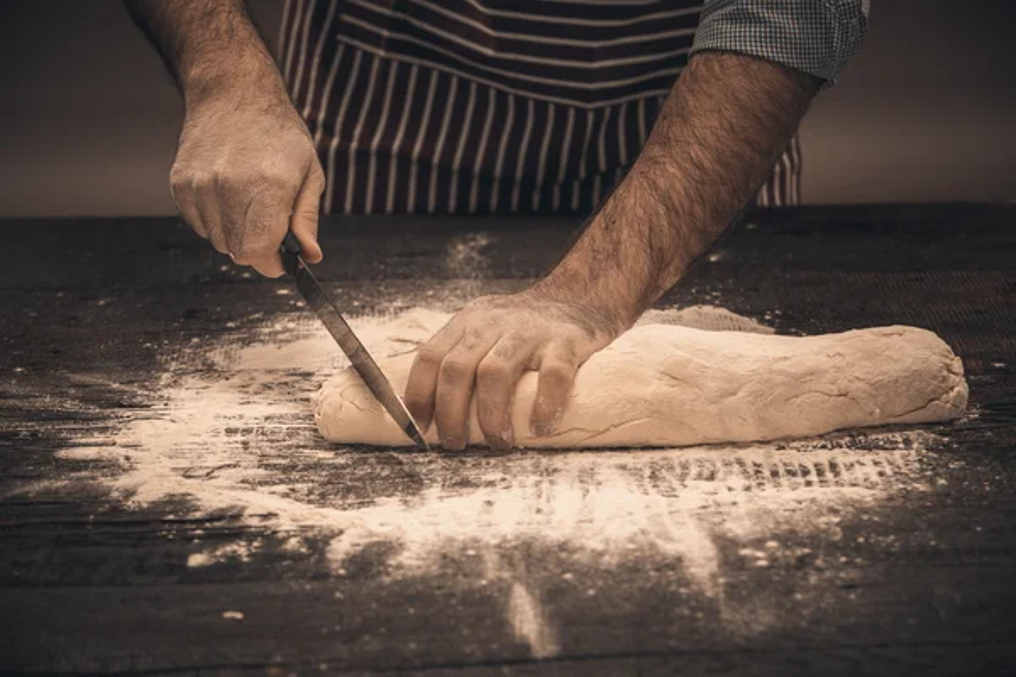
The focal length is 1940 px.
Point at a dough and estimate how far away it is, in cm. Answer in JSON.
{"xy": [705, 391], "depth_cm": 124.7}
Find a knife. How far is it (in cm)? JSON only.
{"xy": [347, 339], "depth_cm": 127.7}
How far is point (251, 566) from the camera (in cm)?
109.4
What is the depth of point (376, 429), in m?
1.247
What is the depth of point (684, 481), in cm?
119.0
